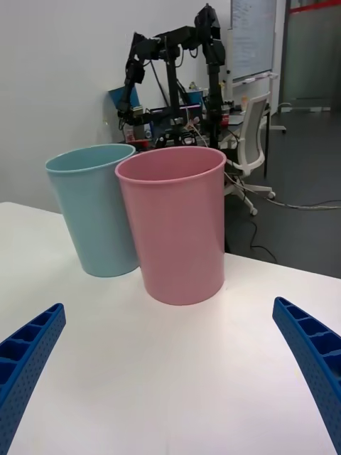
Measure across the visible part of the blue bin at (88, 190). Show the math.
Physical span ≈ 26.2 cm
Edge pixels: (90, 147), (93, 275)
Span in pixels = √((93 - 90)² + (275 - 147)²) = 128 px
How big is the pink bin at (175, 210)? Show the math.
Physical span ≈ 26.6 cm
Edge pixels: (170, 148), (170, 303)
Span in pixels = 303 - 148 = 155 px
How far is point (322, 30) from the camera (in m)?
5.23
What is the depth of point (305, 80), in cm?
574.0
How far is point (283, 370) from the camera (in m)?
0.35
